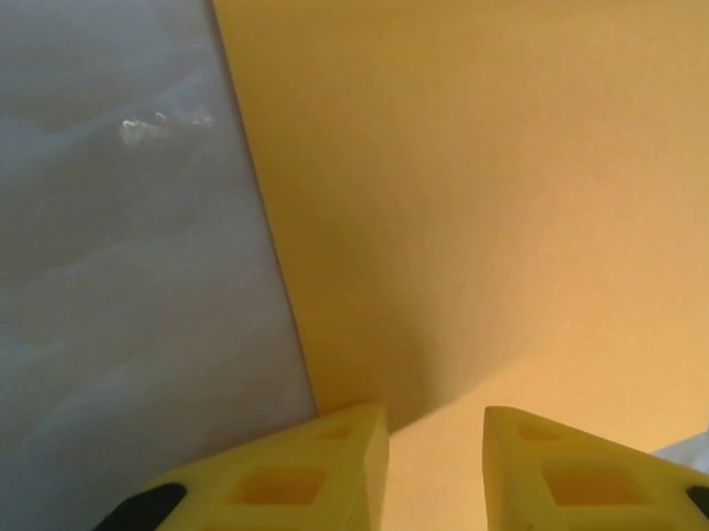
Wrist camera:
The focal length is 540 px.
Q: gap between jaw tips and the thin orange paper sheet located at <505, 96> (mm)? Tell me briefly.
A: Around 60 millimeters to the thin orange paper sheet located at <505, 96>.
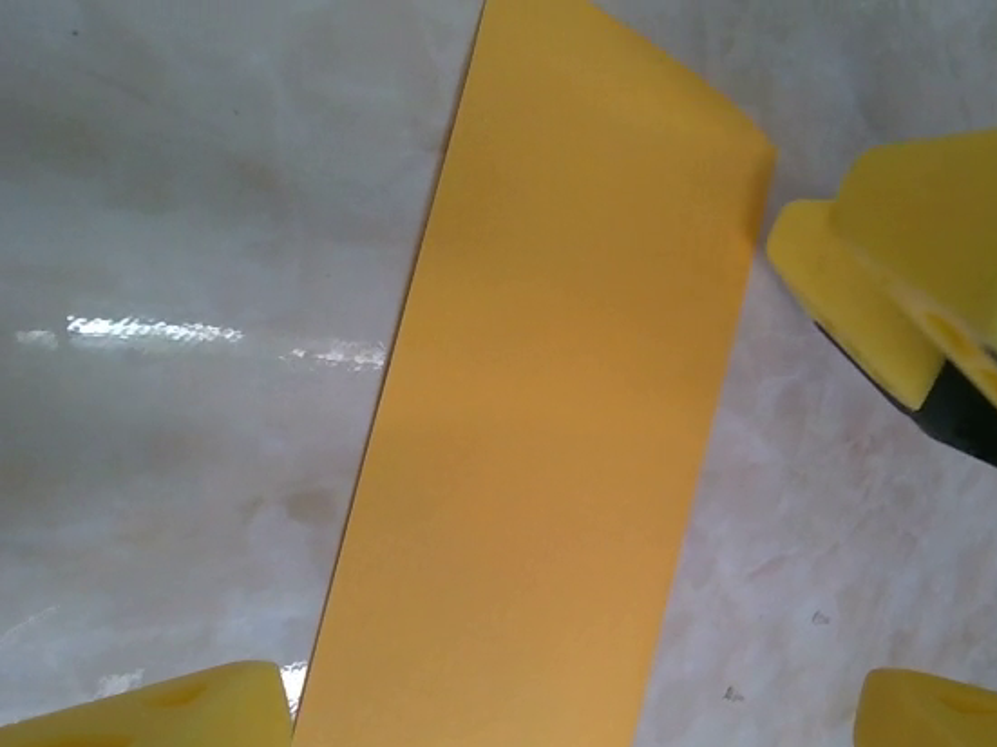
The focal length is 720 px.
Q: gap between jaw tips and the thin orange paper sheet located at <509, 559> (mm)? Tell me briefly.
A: Around 79 millimeters to the thin orange paper sheet located at <509, 559>.
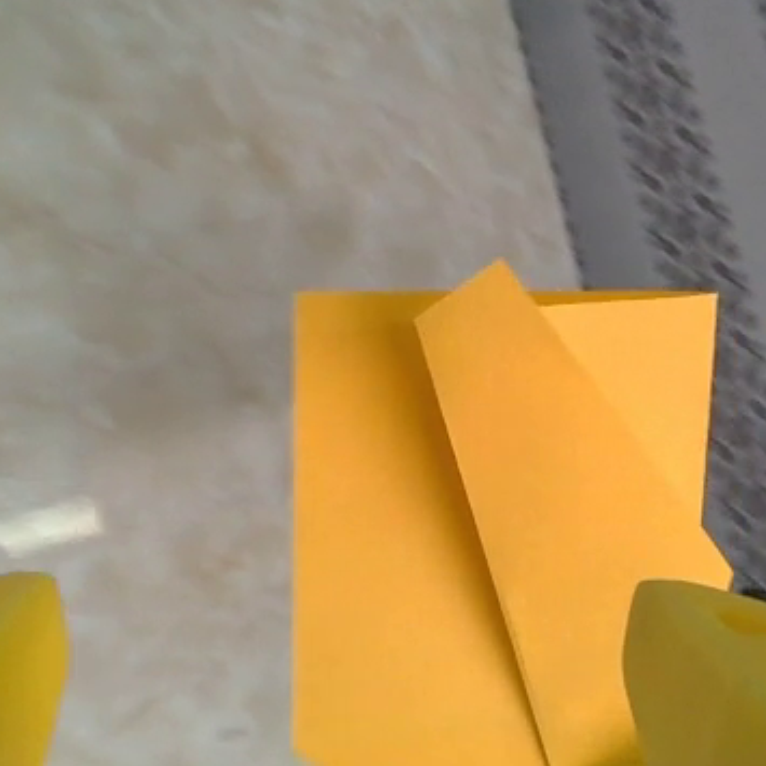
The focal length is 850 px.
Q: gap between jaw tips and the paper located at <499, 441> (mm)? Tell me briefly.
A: Around 73 millimeters to the paper located at <499, 441>.
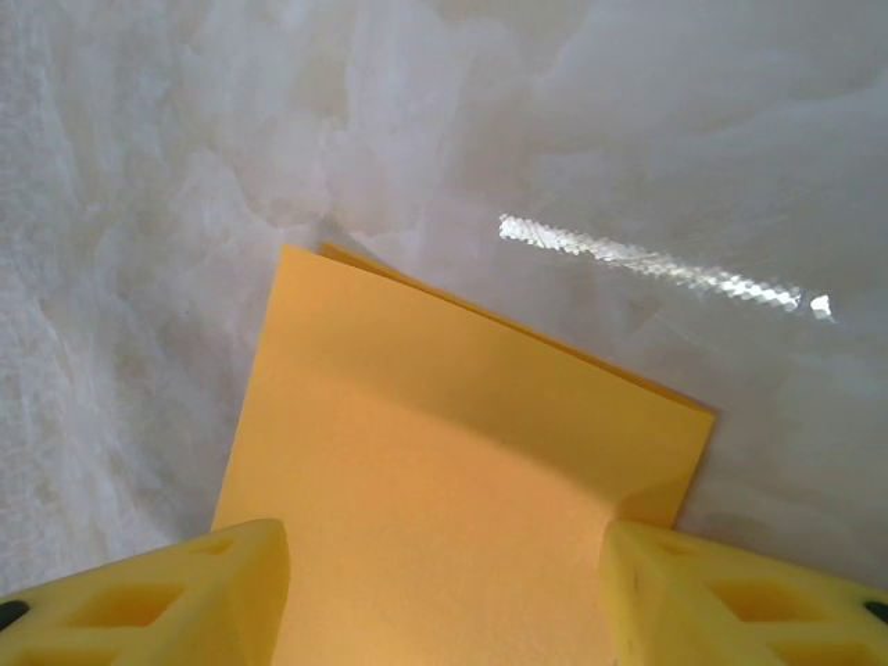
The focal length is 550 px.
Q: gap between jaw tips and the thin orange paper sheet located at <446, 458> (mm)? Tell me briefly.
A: Around 21 millimeters to the thin orange paper sheet located at <446, 458>.
